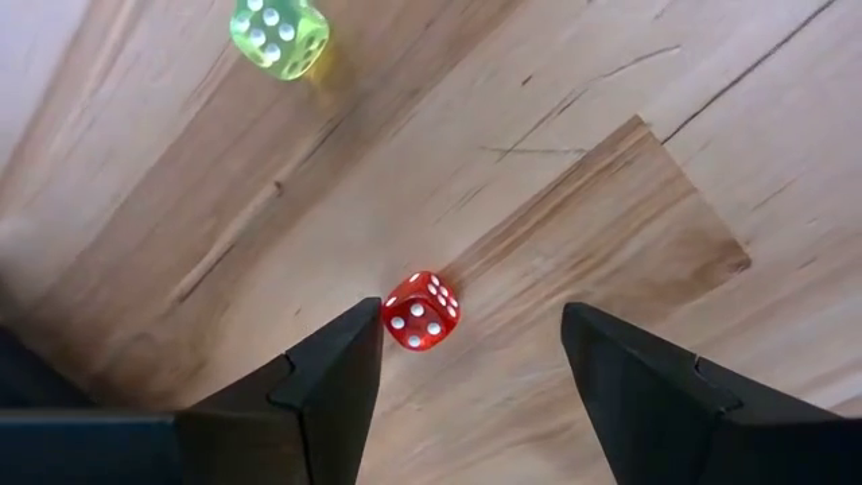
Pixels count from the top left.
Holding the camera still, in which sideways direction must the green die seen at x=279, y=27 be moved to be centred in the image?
Right
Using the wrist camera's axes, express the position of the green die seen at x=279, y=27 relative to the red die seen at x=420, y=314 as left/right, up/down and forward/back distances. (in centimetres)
Left 2.7 centimetres, up 5.8 centimetres, back 1.8 centimetres
